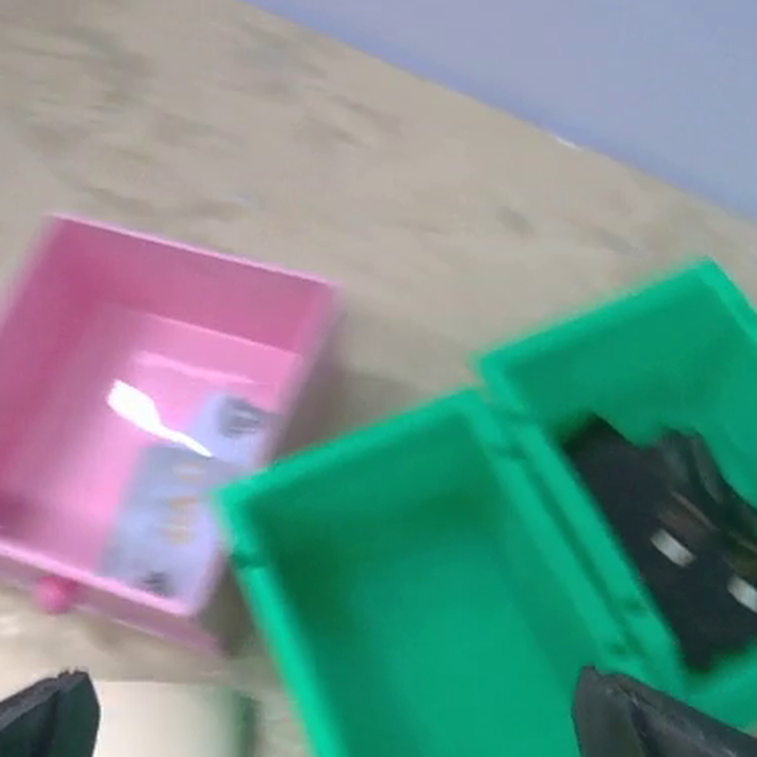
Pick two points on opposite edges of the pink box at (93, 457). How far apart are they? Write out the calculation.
Actual size ~ 18.0 cm
Opposite edges: (39, 603), (175, 243)
Size in pixels = sqrt((175 - 39)**2 + (603 - 243)**2) = 385 px
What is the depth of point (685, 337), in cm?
40.7
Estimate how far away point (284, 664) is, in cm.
32.6
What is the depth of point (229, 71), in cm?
56.4
